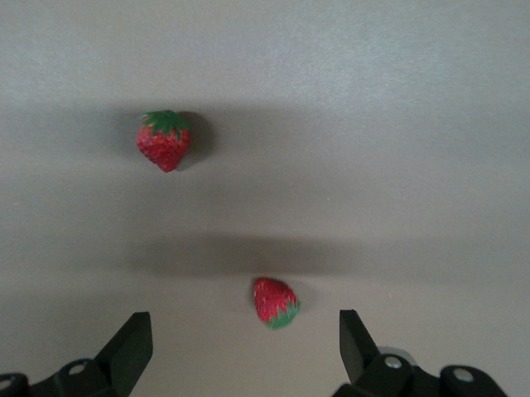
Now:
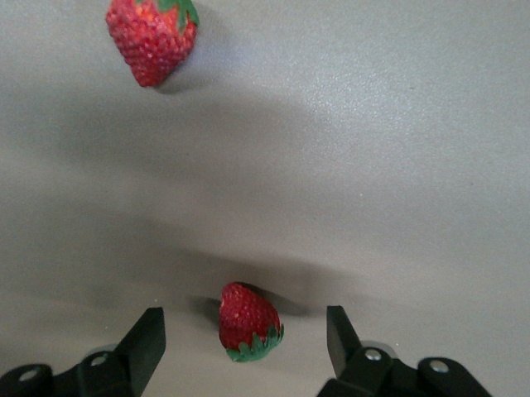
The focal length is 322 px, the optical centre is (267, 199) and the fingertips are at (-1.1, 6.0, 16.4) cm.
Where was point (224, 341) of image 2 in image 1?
[259, 315]
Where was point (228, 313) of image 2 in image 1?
[259, 299]
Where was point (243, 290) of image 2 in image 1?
[267, 283]
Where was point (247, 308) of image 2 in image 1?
[271, 295]
